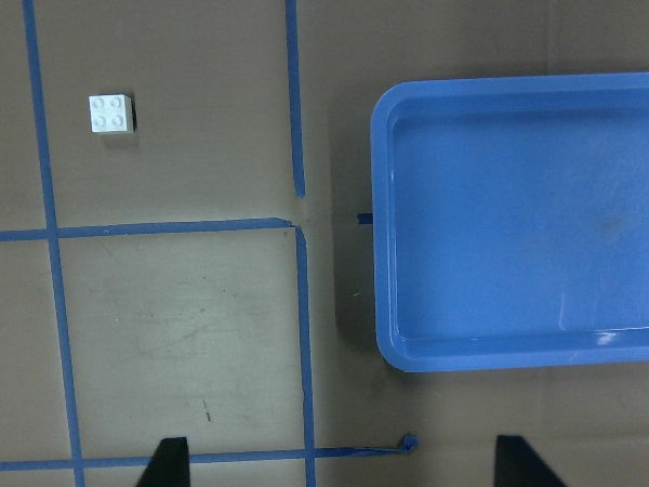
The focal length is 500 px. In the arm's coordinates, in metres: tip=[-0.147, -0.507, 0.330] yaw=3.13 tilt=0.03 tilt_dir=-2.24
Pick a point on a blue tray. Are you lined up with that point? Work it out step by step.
Blue tray: at (511, 181)
Where the gripper would land: (315, 288)
Error right in the picture ≈ 0.190 m
Error up in the picture ≈ 0.100 m
Picture right, in the arm's axes = (cos(yaw), sin(yaw)) = (cos(3.13), sin(3.13)) = (-1.000, 0.012)
Picture up, in the arm's axes = (-sin(yaw), cos(yaw)) = (-0.012, -1.000)
Move = error right × picture right + error up × picture up = 0.190 × (-1.000, 0.012) + 0.100 × (-0.012, -1.000) = (-0.191, -0.098) m
Target = tip + move = (-0.147, -0.507) + (-0.191, -0.098) = (-0.338, -0.605) m
Distance to move = √((-0.191)² + (-0.098)²) = 0.215 m
Lined up (within 0.02 m)? 0.215 ≥ 0.02, so no
